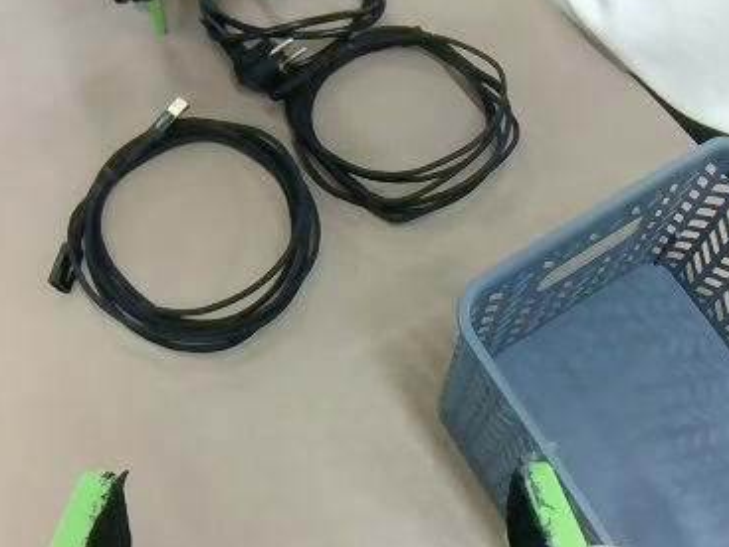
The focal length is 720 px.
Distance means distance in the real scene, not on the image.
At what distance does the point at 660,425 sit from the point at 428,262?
0.19 meters

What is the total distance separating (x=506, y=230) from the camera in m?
0.49

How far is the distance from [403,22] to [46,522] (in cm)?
46.5

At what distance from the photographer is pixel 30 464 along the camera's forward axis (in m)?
0.39

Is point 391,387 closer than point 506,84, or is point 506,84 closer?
point 391,387

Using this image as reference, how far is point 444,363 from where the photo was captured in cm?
44.1

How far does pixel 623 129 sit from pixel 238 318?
337 mm

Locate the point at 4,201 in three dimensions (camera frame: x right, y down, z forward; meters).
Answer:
(-0.258, -0.053, 0.470)

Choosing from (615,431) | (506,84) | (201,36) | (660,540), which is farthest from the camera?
(201,36)

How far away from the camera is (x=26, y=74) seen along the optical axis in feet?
1.73

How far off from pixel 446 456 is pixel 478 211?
0.17 meters

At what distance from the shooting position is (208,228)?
1.549 ft

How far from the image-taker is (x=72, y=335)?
42.9cm

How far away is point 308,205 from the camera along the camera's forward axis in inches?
18.47

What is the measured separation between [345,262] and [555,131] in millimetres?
202

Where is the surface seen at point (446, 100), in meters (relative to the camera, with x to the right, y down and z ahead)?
(0.064, -0.133, 0.541)

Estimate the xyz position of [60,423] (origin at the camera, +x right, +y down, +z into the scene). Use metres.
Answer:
(-0.184, 0.091, 0.402)

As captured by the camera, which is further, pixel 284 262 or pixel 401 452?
pixel 284 262

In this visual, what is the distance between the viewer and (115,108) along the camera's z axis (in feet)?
1.69

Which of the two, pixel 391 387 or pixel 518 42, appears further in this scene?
pixel 518 42

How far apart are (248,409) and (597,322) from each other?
23.2 cm

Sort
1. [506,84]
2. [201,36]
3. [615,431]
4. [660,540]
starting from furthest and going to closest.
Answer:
1. [201,36]
2. [506,84]
3. [615,431]
4. [660,540]

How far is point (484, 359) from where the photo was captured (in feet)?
1.04
